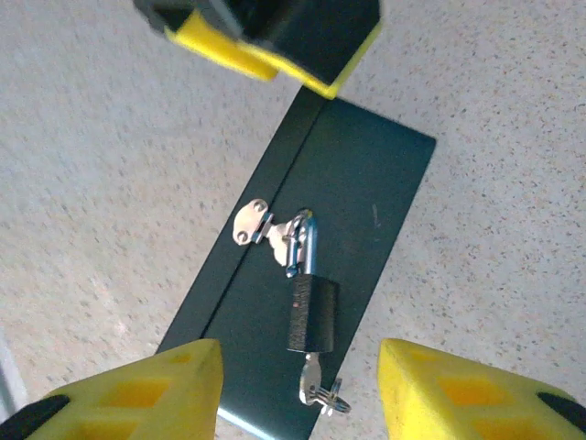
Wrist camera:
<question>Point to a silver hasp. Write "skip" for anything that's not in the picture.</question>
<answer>(249, 223)</answer>
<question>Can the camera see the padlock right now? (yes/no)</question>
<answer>Yes</answer>
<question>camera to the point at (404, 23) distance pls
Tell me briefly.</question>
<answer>13.5 in.</answer>
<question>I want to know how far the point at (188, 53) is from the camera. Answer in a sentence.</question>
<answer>Its depth is about 13.6 in.</answer>
